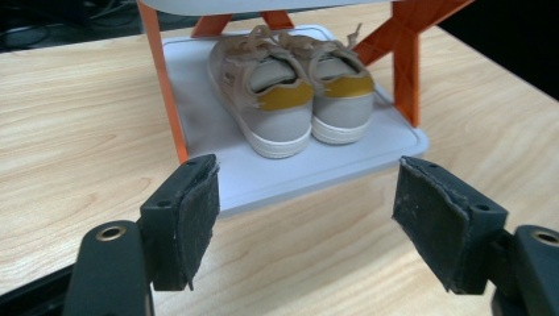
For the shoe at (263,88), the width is 76 mm.
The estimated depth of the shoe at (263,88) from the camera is 235 mm.
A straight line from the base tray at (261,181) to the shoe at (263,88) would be 77 mm long.
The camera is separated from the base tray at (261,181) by 246 mm.
